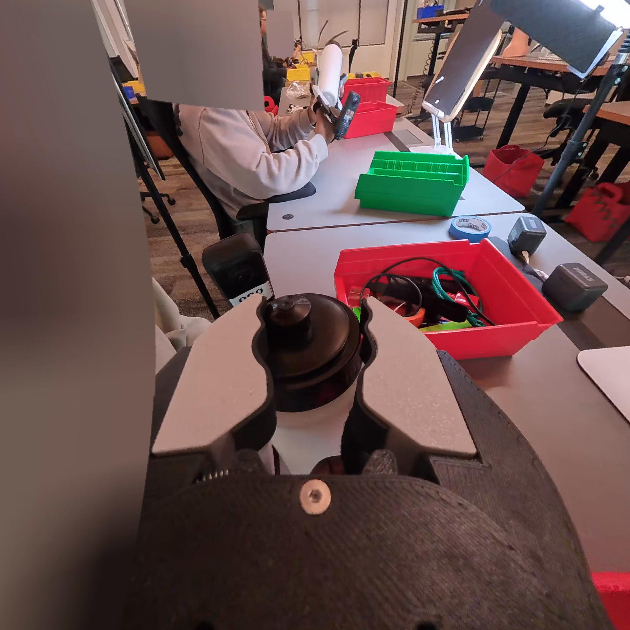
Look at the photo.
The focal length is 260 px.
**Question:** Would pixel (416,315) be more than 90 centimetres from the camera in this shot?
**Answer:** no

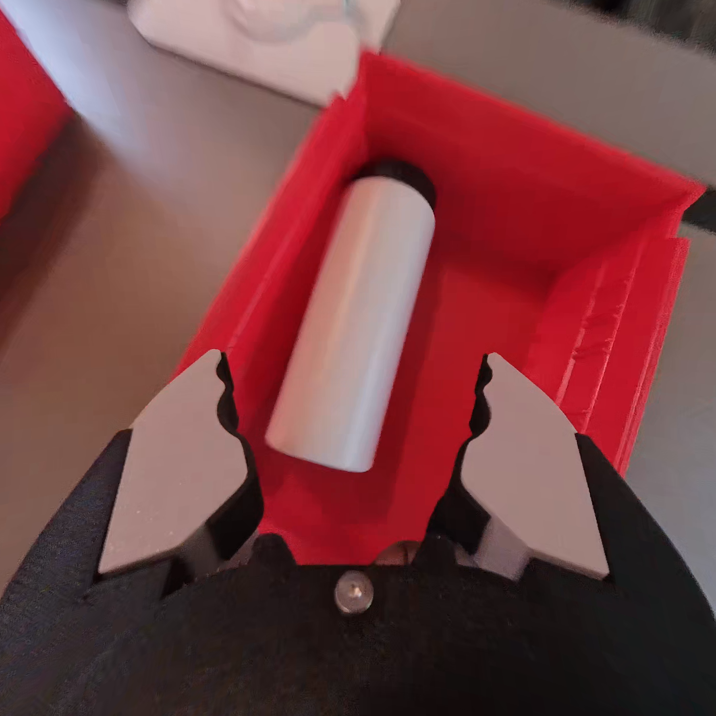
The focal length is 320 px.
**Question:** Would pixel (482,168) be more than 60 centimetres from the camera in this shot?
**Answer:** no

